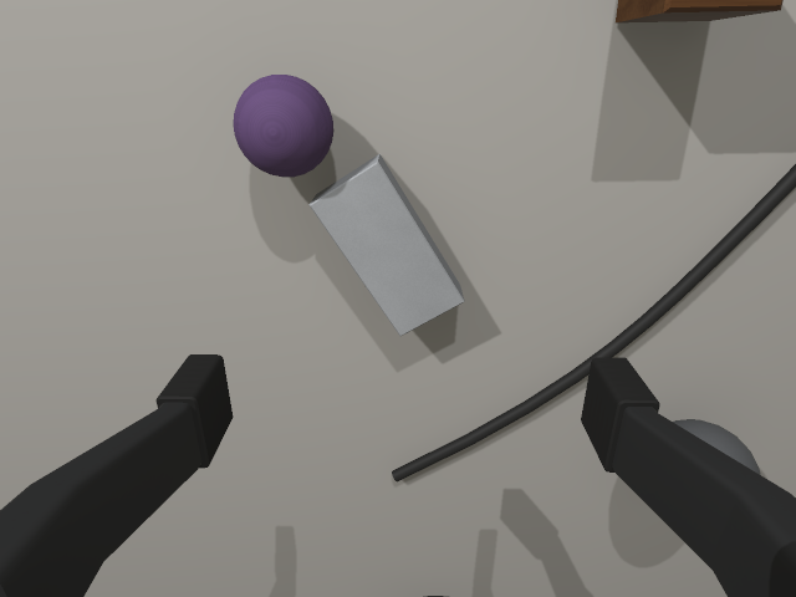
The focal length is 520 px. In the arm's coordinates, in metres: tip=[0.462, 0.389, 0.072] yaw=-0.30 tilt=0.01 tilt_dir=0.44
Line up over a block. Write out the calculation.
Block: pixel (388, 245)
Where the gripper would land: (404, 274)
Offset right in the image: about -0.007 m
Offset up in the image: about 0.013 m
Image right, in the arm's axes = (cos(yaw), sin(yaw)) = (cos(-0.30), sin(-0.30)) = (0.955, -0.296)
Image up, in the arm's axes = (-sin(yaw), cos(yaw)) = (0.296, 0.955)
Move = offset right * image right + offset up * image up = -0.007 * (0.955, -0.296) + 0.013 * (0.296, 0.955) = (-0.003, 0.014) m
New position = tip + move = (0.462, 0.389) + (-0.003, 0.014) = (0.459, 0.403) m
Length of the move = sqrt((-0.003)^2 + 0.014^2) = 0.014 m
Lined up before the move (within 0.02 m)? 0.014 < 0.02, so yes
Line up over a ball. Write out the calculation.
Ball: pixel (282, 126)
Where the gripper would land: (404, 274)
Offset right in the image: about -0.045 m
Offset up in the image: about 0.066 m
Image right, in the arm's axes = (cos(yaw), sin(yaw)) = (cos(-0.30), sin(-0.30)) = (0.955, -0.296)
Image up, in the arm's axes = (-sin(yaw), cos(yaw)) = (0.296, 0.955)
Move = offset right * image right + offset up * image up = -0.045 * (0.955, -0.296) + 0.066 * (0.296, 0.955) = (-0.023, 0.076) m
New position = tip + move = (0.462, 0.389) + (-0.023, 0.076) = (0.439, 0.465) m
Length of the move = sqrt((-0.023)^2 + 0.076^2) = 0.079 m
Lined up before the move (within 0.02 m)? 0.079 >= 0.02, so no
